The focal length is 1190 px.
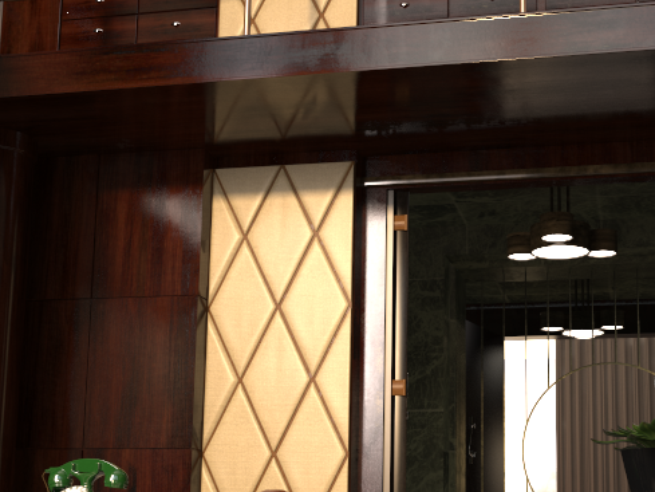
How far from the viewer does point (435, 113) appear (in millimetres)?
4443

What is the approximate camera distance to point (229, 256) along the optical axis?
4851 mm

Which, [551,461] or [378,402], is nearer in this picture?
[378,402]

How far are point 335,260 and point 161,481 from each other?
3.61 ft

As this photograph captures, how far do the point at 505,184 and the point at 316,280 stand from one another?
85cm

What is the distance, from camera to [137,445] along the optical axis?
465cm

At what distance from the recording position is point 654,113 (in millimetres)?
4374

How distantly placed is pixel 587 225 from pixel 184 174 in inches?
71.7

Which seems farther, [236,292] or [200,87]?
[236,292]

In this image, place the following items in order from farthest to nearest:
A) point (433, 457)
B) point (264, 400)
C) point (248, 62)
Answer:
1. point (433, 457)
2. point (264, 400)
3. point (248, 62)

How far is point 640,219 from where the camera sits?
6.06m

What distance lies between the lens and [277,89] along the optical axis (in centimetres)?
426

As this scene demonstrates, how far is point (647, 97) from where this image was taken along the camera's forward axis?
13.9ft

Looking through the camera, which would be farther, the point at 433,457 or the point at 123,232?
the point at 433,457

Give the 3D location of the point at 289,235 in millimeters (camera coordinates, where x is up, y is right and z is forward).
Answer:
(41, -149, 4802)

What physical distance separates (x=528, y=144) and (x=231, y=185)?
122 centimetres

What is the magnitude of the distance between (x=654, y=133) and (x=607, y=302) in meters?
1.90

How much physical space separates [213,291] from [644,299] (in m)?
2.59

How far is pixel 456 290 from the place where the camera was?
6.36m

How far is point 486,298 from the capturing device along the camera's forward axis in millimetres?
6494

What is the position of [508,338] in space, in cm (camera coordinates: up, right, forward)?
(-50, 98, 641)

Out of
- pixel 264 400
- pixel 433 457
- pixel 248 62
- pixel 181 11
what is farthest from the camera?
pixel 433 457

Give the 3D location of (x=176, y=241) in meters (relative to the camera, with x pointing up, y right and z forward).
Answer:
(0.01, -0.61, 4.82)
